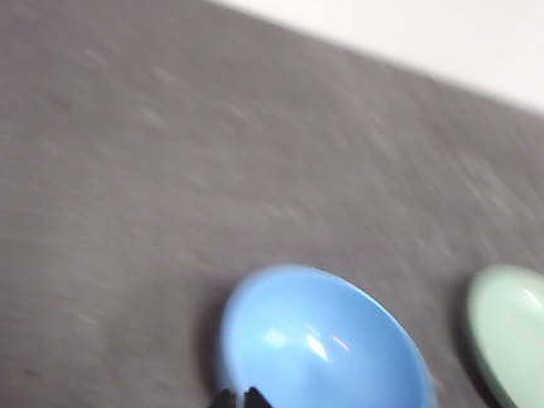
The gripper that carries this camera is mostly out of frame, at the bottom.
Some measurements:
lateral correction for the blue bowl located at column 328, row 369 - right
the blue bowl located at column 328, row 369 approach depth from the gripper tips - 23.4 centimetres
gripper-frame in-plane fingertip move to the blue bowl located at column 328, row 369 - 5.8 centimetres right / 12.8 centimetres down
